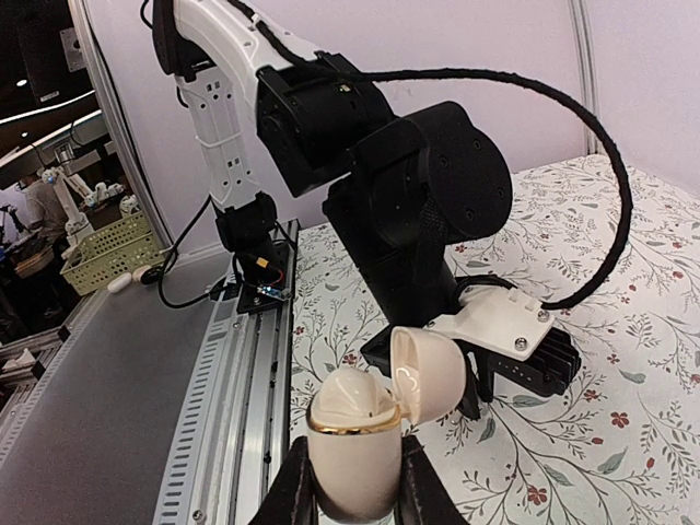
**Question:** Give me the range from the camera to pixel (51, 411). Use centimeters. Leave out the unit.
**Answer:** 40.5

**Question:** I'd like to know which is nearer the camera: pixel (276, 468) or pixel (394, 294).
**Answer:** pixel (394, 294)

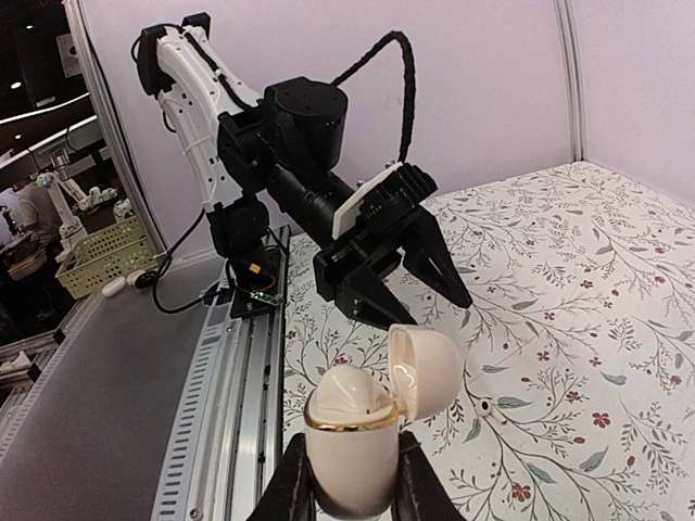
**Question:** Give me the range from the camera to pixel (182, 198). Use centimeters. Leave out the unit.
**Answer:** 72.8

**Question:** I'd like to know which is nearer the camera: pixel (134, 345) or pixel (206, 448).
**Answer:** pixel (206, 448)

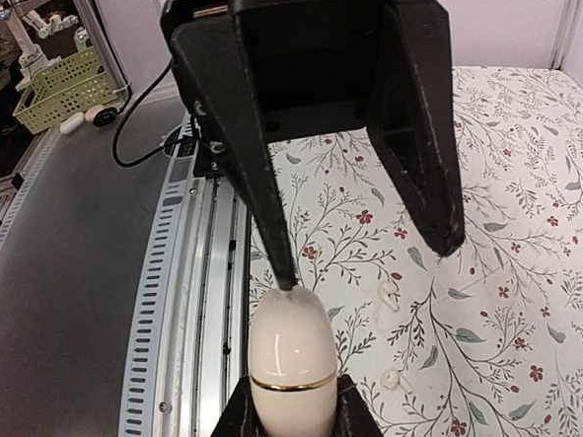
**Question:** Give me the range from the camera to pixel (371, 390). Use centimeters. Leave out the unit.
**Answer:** 26.5

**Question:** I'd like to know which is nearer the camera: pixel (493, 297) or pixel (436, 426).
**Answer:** pixel (436, 426)

